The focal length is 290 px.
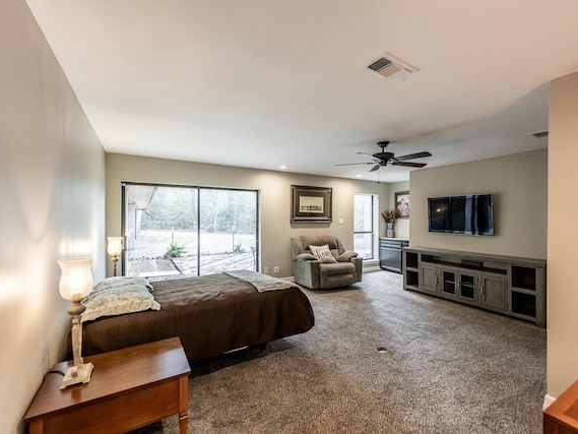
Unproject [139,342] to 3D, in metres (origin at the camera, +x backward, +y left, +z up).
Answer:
(-2.28, 1.16, -0.98)

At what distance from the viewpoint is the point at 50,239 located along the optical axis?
5.84 ft

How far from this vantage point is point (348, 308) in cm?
445

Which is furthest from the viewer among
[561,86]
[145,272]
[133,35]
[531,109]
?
[145,272]

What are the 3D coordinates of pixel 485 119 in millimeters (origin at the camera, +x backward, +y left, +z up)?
(-2974, -2093, 1038)

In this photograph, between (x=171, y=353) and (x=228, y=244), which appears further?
(x=228, y=244)

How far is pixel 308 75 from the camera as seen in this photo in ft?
6.97

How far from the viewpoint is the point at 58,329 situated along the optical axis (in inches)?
78.5

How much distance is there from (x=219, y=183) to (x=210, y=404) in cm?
406

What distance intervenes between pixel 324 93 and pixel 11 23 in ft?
6.21

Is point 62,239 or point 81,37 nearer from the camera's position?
point 81,37

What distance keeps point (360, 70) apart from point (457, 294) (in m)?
4.26

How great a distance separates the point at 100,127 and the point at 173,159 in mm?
1733

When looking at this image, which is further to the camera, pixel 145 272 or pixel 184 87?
pixel 145 272

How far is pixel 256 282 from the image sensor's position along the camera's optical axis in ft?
10.6

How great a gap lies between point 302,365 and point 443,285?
11.2 feet

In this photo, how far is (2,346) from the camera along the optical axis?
115cm

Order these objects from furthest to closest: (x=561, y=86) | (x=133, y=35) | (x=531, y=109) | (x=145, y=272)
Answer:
(x=145, y=272) > (x=531, y=109) > (x=561, y=86) > (x=133, y=35)

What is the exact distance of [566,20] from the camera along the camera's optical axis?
1.48 meters

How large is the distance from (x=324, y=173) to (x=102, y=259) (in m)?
4.54

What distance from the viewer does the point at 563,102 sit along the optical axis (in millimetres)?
2056

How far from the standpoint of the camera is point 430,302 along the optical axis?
4.77m

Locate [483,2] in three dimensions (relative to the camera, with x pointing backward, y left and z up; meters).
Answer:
(-1.37, -0.95, 1.05)
